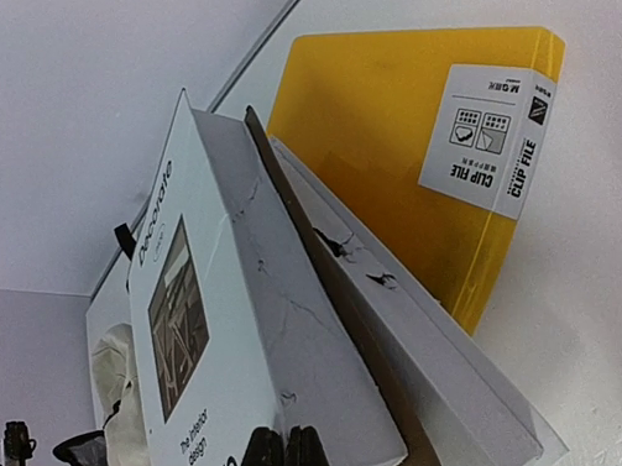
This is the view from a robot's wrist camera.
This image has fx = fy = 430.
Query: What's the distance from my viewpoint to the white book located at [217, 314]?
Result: 139 mm.
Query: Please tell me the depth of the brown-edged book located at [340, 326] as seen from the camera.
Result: 130 mm.
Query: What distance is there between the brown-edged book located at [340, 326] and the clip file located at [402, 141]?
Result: 144 mm.
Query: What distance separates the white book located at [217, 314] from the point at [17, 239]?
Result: 716 mm.
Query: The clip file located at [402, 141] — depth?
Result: 240 mm.
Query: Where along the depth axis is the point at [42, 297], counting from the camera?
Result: 865 mm.
